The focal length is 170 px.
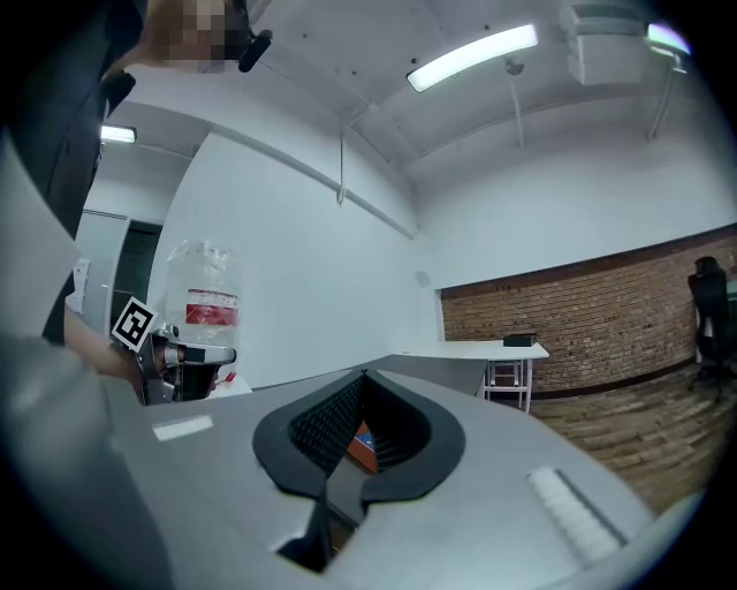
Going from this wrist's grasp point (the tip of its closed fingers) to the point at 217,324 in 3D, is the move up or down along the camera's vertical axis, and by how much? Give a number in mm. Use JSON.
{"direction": "down", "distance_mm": 46}

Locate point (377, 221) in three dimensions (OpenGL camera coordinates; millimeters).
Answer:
(78, 635, -1574)

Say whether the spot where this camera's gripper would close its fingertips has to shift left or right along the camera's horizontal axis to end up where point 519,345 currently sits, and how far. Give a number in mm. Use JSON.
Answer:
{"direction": "right", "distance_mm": 1144}

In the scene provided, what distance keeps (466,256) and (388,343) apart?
1.300 meters

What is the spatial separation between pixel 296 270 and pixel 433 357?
1.075m

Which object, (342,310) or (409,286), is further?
(409,286)

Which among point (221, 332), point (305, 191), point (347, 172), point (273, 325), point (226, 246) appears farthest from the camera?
point (347, 172)

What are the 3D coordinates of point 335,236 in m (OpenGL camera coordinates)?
(-0.231, 0.364, -1.168)

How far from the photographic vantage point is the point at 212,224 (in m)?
0.603

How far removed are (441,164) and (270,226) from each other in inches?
88.28

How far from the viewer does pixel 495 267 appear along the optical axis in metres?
1.570

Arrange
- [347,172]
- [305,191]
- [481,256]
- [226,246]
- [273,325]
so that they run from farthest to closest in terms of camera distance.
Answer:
[481,256]
[347,172]
[305,191]
[273,325]
[226,246]

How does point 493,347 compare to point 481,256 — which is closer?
point 493,347

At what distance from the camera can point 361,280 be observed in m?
1.292

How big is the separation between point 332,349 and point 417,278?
1363 mm

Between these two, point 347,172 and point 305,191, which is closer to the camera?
point 305,191

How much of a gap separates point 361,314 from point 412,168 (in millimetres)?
2037

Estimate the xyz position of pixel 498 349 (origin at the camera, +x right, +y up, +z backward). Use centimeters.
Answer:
(96.7, -45.4, -108.8)

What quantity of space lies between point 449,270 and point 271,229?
181.5cm

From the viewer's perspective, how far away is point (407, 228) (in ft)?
6.257

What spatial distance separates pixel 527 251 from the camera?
1.350 metres

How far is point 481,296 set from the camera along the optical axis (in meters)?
1.740

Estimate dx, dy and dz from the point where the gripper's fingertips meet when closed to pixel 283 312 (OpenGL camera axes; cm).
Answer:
(-43.0, -6.9, -73.0)

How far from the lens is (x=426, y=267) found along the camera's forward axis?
2.027 metres

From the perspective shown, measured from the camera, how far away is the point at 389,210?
1.684 metres

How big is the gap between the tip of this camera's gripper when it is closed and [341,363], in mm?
1042

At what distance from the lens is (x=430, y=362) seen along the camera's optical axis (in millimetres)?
1047
